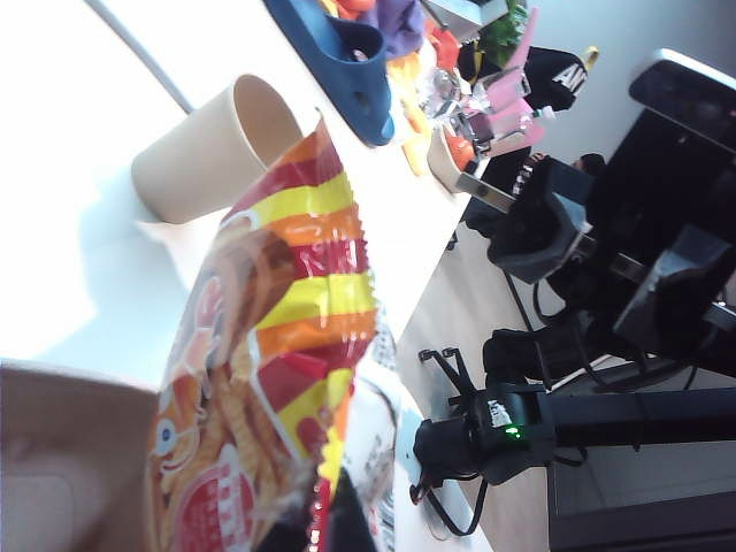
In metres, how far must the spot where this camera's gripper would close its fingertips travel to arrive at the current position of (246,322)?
0.047

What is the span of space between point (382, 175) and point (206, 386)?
26.11 inches

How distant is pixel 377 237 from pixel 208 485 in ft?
1.839

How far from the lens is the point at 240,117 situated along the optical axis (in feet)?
1.122

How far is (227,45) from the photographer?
1.614 feet

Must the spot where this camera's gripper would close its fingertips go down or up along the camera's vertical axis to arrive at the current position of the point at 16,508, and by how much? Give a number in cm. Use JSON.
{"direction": "down", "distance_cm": 5.9}

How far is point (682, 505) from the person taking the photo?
3.193 m

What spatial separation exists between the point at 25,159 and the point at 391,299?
435mm

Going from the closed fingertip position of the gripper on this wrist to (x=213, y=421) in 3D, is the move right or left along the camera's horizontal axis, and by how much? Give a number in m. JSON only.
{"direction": "left", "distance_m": 0.030}

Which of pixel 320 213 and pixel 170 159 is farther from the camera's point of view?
pixel 170 159

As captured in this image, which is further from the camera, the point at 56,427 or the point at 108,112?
the point at 108,112

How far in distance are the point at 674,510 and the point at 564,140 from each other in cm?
249.0

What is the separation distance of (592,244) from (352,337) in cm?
19.1

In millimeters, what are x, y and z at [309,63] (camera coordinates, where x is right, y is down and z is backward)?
(-83, -261, -640)

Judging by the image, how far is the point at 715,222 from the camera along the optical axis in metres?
0.259

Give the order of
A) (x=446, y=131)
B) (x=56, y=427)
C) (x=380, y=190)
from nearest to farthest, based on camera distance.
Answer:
1. (x=56, y=427)
2. (x=380, y=190)
3. (x=446, y=131)

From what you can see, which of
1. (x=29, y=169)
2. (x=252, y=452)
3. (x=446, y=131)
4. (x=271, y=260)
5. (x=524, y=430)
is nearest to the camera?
(x=252, y=452)

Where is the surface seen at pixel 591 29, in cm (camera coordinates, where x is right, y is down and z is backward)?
(138.2, -160.5, -339.3)

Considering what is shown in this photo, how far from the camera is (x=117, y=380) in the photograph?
0.214 meters

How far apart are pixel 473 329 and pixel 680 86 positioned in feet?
11.238

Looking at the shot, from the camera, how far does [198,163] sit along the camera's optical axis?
0.307 metres

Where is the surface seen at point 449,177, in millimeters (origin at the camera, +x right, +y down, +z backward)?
(145, -203, -1059)

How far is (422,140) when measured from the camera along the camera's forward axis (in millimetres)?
924

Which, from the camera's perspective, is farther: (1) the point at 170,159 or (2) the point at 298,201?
(1) the point at 170,159

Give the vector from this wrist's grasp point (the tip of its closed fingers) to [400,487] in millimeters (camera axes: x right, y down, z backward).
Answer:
(32, 168, -420)

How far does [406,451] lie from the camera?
54.9 centimetres

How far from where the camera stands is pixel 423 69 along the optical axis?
105.5cm
